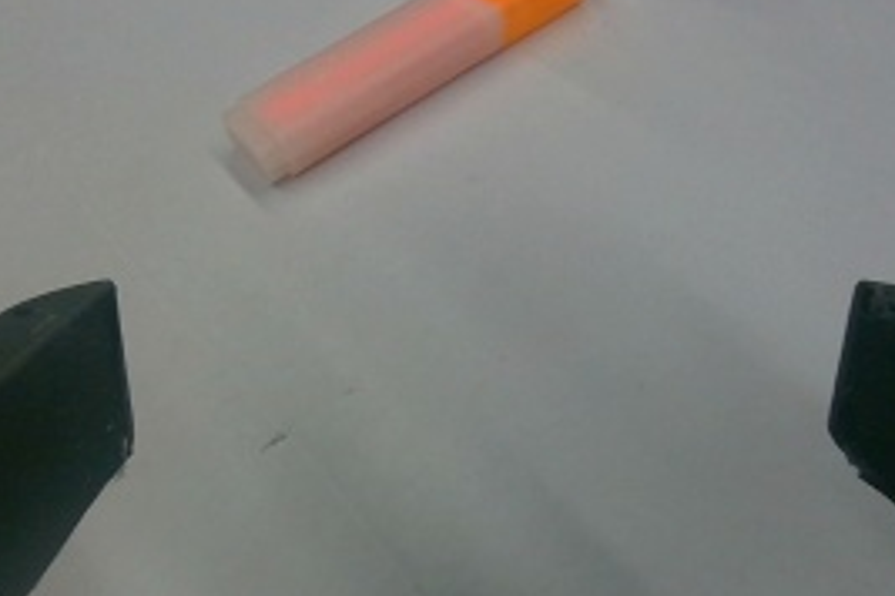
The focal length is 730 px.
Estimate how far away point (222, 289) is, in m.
0.18
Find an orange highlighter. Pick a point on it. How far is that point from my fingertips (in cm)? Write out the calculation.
Where the fingertips would meet: pixel (472, 302), depth: about 11.2 cm
Orange highlighter: pixel (320, 105), depth: about 19.0 cm
Forward = object depth - fingertip depth = 19.0 - 11.2 = 7.8 cm
Right of the fingertips: about -3.3 cm
Down from the fingertips: about -4.7 cm
Straight-line distance = sqrt(forward^2 + right^2 + down^2) = sqrt(7.8^2 + (-3.3)^2 + (-4.7)^2) = 9.7 cm
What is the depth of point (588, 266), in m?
0.17
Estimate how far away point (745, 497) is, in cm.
13.9
